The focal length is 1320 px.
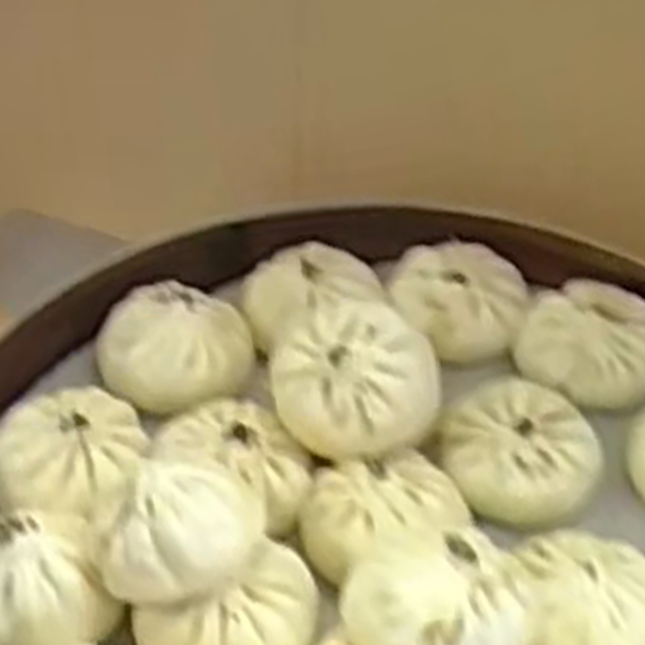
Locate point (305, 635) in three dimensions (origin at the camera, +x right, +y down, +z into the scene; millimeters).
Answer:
(-8, 149, 629)

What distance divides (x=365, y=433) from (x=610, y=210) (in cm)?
29.7

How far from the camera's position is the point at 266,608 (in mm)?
622

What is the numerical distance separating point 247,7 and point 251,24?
28 mm

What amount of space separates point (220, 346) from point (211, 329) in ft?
0.04

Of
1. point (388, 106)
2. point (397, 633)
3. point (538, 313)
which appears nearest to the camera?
point (397, 633)

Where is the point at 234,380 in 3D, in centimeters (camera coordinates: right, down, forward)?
(-5.0, 3.3, 74.1)

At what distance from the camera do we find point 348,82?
1071mm

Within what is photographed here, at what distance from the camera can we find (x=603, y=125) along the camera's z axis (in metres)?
0.80

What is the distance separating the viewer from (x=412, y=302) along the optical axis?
0.79 meters

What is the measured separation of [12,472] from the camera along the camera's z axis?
668mm

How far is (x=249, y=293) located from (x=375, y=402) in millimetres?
151

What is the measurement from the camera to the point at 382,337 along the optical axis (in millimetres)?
686

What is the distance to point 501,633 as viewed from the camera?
578 mm

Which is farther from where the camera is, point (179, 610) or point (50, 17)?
point (50, 17)

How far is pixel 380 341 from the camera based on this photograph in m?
0.68

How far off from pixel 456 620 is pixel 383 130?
70.1 centimetres

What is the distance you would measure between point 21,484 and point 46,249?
0.56 m

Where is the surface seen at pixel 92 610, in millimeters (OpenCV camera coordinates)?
(-107, 134, 615)

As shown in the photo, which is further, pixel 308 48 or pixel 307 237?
pixel 308 48

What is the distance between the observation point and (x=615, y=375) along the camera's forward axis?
768 mm

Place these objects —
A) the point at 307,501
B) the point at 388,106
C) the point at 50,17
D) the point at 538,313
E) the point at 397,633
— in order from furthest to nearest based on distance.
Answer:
1. the point at 388,106
2. the point at 50,17
3. the point at 538,313
4. the point at 307,501
5. the point at 397,633

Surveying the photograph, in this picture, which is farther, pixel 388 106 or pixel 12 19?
pixel 388 106
